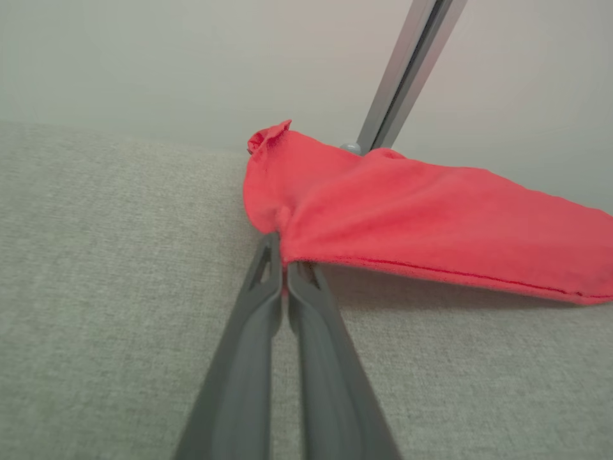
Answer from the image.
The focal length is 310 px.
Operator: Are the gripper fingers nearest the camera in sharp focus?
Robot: No, they look blurry.
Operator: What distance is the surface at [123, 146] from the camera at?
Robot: roughly 22.8 cm
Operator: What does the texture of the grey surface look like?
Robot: It has a fine, speckled texture, like woven fabric.
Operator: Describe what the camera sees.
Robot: A dark gripper is pinching or touching one end of a piece of red fabric. The fabric stretches off to the right above a grey surface. Behind it are a pale wall or panel and a slanted metal bar.
